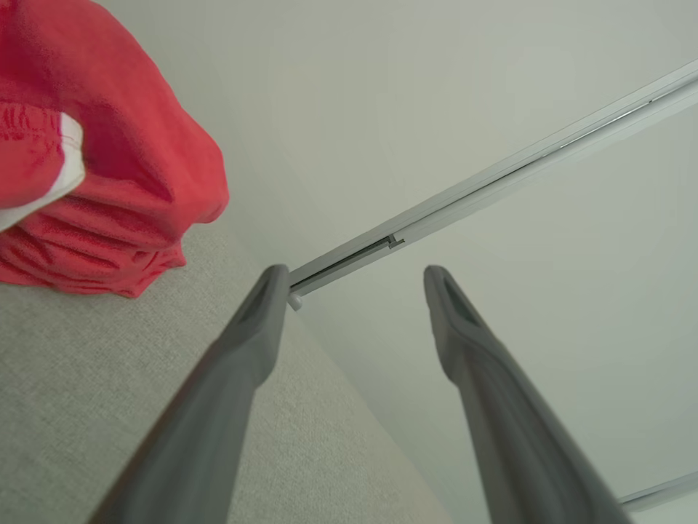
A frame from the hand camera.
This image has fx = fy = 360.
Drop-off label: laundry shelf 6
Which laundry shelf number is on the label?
The label gives laundry shelf 6.

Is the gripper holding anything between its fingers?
No, it's empty.

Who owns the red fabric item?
I can't tell from the photo who owns the red fabric item.

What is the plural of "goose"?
The plural of "goose" is "geese".

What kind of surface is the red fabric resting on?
It is resting on a light, finely textured surface that looks like carpet.

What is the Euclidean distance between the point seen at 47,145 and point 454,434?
That's roughly 1039mm.

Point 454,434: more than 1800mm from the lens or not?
No.

